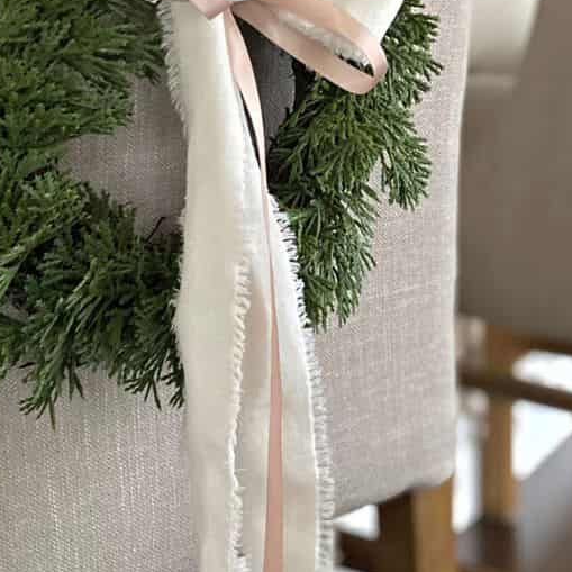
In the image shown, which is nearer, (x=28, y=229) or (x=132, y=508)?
(x=28, y=229)

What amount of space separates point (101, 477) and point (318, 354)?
132 millimetres

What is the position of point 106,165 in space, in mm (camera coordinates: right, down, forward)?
(-75, -51, 613)

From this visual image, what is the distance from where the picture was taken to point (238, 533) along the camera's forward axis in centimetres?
61

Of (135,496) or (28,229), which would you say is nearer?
(28,229)

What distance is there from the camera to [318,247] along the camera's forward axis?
0.61 m

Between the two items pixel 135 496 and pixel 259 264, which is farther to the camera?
pixel 135 496

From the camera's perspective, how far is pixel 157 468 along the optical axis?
2.27ft

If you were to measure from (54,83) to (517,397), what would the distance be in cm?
102

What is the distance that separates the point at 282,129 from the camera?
61 centimetres

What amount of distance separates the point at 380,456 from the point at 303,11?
0.32 m

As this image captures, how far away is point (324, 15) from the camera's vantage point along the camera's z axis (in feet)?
1.76

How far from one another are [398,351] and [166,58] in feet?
0.93

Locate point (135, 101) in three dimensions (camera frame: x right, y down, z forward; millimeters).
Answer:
(-63, -78, 614)

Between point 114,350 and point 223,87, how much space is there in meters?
0.12

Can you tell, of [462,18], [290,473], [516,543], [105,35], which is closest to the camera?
[105,35]

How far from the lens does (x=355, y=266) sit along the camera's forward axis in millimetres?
631

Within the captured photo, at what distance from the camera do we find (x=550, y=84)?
1.02 m

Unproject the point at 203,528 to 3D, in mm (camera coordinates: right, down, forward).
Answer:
(-32, 98, 597)

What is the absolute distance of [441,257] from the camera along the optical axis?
79 cm

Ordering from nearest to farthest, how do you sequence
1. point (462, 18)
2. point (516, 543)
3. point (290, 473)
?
1. point (290, 473)
2. point (462, 18)
3. point (516, 543)

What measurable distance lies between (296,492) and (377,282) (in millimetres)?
162

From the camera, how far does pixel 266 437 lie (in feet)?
1.99
